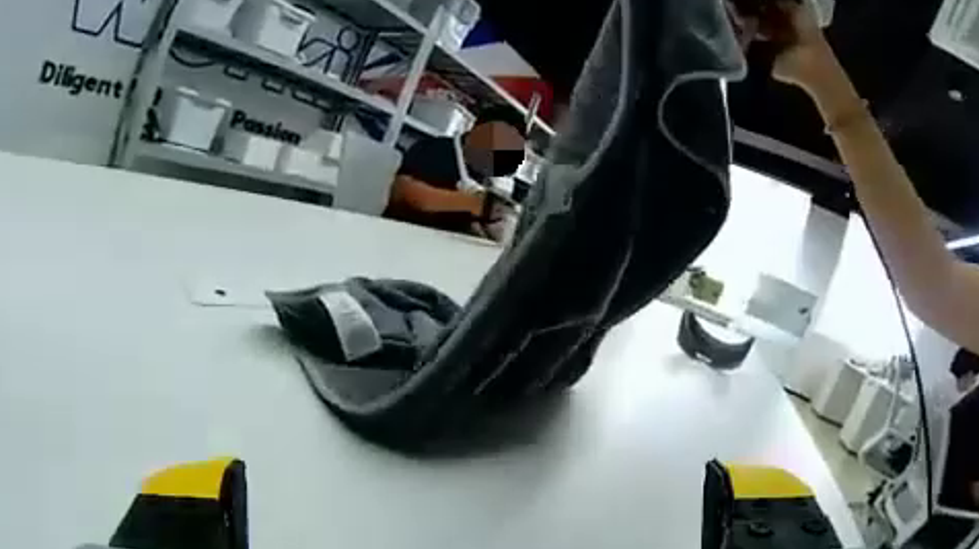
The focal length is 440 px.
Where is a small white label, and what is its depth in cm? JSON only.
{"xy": [360, 340], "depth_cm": 29.3}
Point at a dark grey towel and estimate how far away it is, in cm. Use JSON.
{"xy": [447, 377], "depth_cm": 23.1}
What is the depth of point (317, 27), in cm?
241.1
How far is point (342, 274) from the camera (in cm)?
54.0
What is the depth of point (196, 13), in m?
1.356
